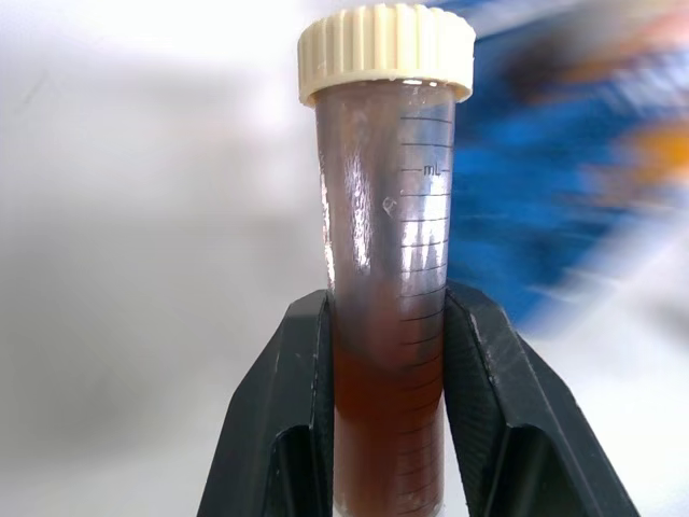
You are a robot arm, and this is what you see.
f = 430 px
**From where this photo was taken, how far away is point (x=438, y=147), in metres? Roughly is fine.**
Roughly 0.08 metres from the viewpoint.

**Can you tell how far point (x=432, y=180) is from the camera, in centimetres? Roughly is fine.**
I'd estimate 8 centimetres.

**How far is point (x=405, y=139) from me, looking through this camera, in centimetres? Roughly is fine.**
Close to 7 centimetres.

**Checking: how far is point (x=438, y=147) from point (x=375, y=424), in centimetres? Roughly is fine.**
~5 centimetres

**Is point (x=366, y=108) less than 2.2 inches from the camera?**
No

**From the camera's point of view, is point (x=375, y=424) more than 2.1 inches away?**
Yes

